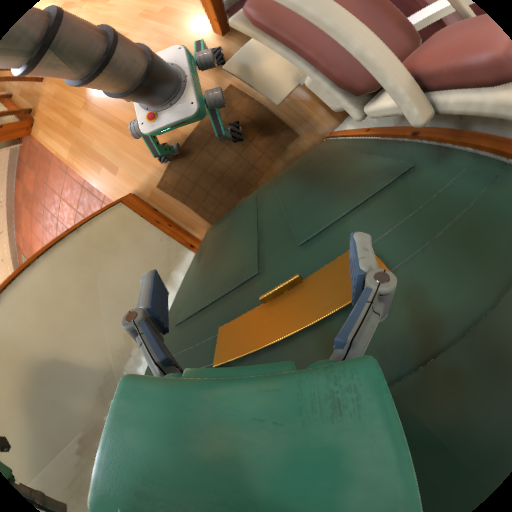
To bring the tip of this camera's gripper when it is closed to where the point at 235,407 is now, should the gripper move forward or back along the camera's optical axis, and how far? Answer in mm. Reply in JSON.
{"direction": "back", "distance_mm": 93}

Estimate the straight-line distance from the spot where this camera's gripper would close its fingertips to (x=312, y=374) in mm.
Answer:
93

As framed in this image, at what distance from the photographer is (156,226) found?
101.6cm

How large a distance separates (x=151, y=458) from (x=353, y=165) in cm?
56.1

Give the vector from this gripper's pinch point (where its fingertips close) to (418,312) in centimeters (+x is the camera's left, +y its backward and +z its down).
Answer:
(-15.0, -0.9, 4.5)

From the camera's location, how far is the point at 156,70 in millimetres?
308

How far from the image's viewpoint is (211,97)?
0.54 metres

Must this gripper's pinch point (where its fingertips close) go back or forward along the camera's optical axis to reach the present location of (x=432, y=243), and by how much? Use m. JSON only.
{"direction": "forward", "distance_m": 0.038}

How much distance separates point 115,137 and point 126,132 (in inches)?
3.46

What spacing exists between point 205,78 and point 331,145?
2.390ft

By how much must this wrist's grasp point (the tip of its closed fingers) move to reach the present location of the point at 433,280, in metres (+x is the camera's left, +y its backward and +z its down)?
(-0.175, -0.015, 0.017)

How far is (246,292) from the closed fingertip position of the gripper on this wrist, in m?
0.25

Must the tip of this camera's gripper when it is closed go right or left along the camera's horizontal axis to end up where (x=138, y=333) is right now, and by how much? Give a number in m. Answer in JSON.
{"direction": "left", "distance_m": 0.051}

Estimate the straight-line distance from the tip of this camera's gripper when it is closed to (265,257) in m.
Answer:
0.29

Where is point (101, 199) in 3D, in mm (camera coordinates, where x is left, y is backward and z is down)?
(1038, -1042, -380)

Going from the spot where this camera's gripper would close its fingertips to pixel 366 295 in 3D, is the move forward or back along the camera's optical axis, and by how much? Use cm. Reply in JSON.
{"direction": "back", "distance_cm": 5.6}

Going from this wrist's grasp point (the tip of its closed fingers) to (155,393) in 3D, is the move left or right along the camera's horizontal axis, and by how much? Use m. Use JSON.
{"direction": "left", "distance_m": 0.022}

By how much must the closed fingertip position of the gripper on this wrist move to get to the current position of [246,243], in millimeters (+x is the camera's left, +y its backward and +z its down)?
(22, -407, -40)

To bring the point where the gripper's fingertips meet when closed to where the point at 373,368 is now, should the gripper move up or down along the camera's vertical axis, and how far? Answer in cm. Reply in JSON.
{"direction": "down", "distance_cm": 1.8}

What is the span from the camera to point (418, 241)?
0.18 m
